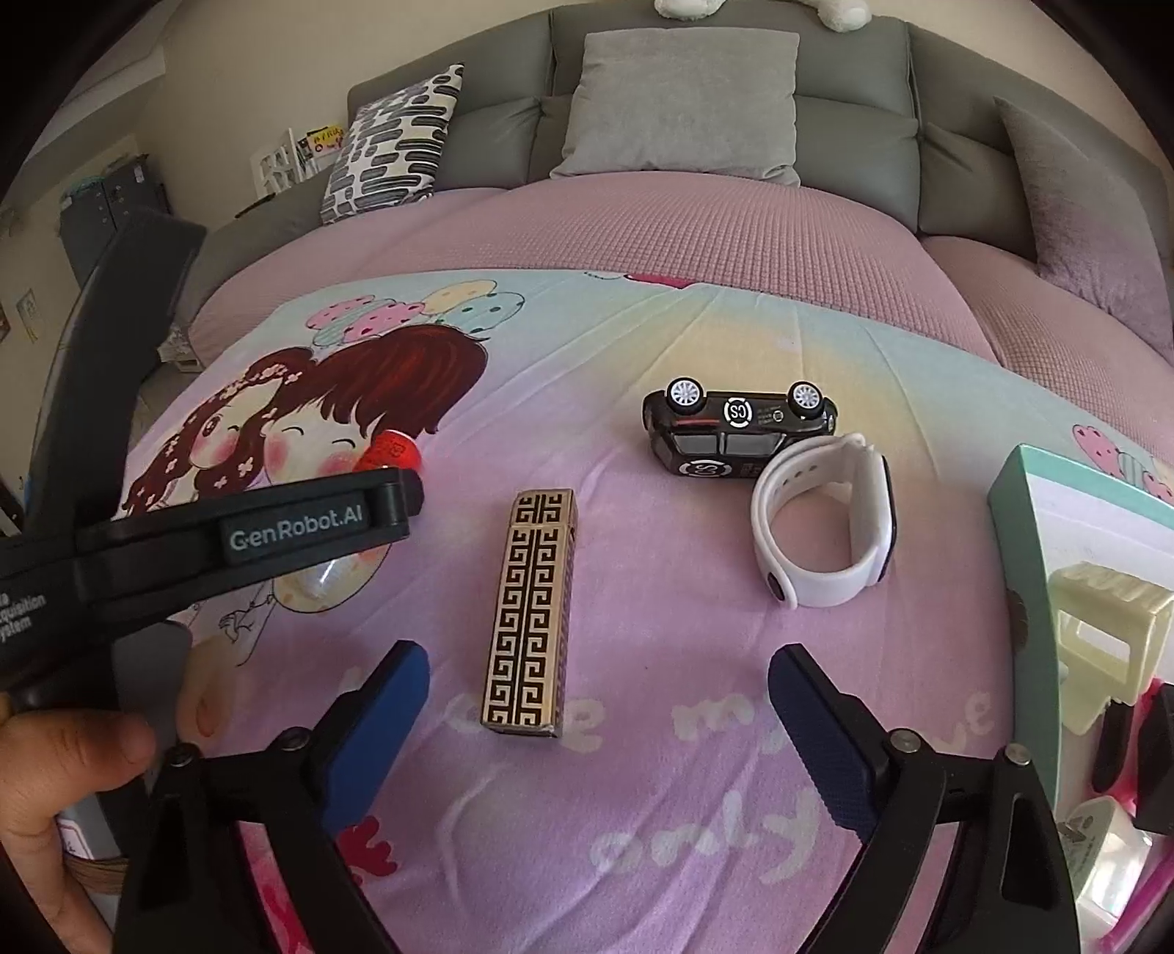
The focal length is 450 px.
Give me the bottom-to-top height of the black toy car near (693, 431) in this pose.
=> About 0.030 metres.
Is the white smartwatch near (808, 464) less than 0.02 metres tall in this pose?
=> No.
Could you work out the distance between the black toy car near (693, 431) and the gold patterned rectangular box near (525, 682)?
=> About 0.096 metres.
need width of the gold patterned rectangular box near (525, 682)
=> About 0.022 metres.
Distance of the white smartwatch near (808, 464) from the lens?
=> About 0.145 metres.
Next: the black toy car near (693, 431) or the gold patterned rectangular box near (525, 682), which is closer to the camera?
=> The gold patterned rectangular box.
